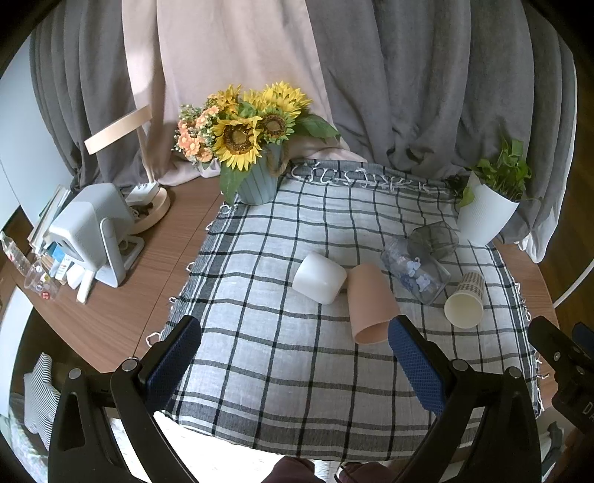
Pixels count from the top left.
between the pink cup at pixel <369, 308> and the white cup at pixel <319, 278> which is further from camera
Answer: The more distant is the white cup.
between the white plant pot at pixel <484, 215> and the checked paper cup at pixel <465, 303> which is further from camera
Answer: The more distant is the white plant pot.
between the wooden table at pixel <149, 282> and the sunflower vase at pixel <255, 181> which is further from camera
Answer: The more distant is the sunflower vase.
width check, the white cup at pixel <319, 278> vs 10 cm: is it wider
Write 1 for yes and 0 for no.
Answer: 0
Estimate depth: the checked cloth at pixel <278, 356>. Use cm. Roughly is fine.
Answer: Estimated at 30 cm.
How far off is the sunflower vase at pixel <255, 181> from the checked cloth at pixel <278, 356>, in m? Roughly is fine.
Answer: Looks like 0.34 m.
